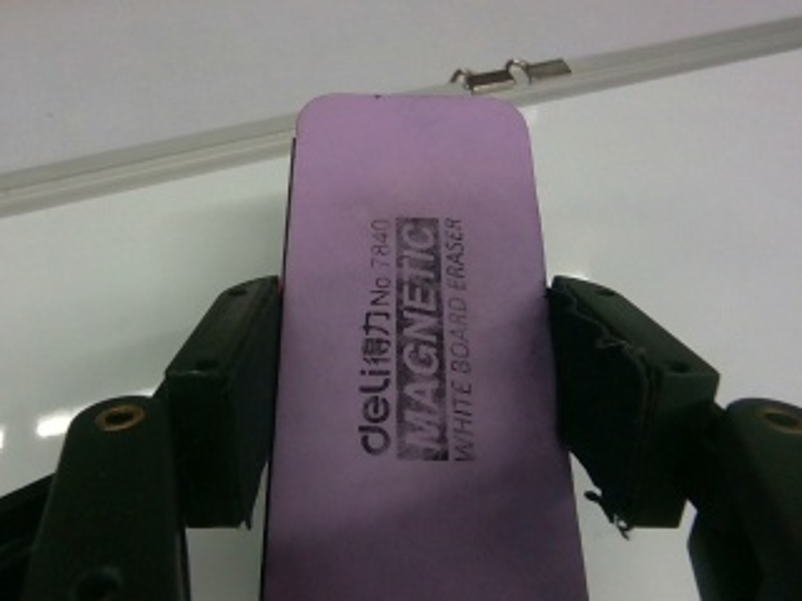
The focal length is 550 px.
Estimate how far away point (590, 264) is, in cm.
18.1
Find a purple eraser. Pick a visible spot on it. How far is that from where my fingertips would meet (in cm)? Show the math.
Where the fingertips would meet: at (410, 337), depth ~ 11.4 cm
Purple eraser: at (419, 509), depth ~ 7.8 cm
Forward = object depth - fingertip depth = 7.8 - 11.4 = -3.6 cm
Right of the fingertips ~ -0.1 cm
Down from the fingertips ~ 2.3 cm
Distance = sqrt(forward**2 + right**2 + down**2) = sqrt((-3.6)**2 + (-0.1)**2 + 2.3**2) = 4.3 cm
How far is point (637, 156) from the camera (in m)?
0.20
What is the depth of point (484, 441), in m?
0.08
